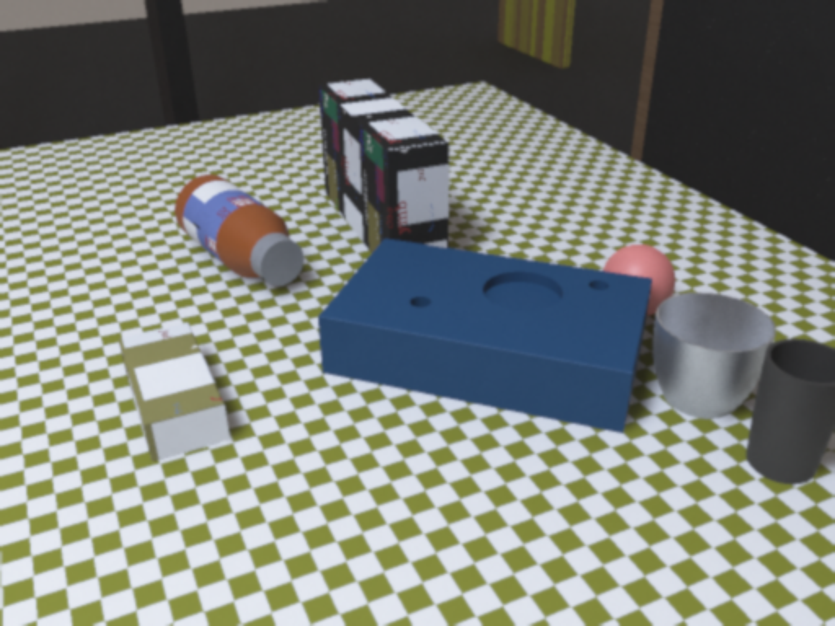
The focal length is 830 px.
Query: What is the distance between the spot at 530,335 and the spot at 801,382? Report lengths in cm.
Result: roughly 12.5 cm
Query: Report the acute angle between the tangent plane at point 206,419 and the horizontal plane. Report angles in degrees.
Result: roughly 90 deg
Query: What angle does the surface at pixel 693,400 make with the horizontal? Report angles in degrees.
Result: roughly 72 deg
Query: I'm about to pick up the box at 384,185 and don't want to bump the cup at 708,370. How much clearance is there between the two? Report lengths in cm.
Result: roughly 16.1 cm
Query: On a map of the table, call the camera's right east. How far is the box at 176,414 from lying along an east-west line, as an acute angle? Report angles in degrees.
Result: roughly 65 deg
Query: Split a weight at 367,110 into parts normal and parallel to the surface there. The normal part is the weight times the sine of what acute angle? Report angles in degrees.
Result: roughly 90 deg
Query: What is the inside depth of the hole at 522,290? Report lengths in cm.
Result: roughly 0.7 cm
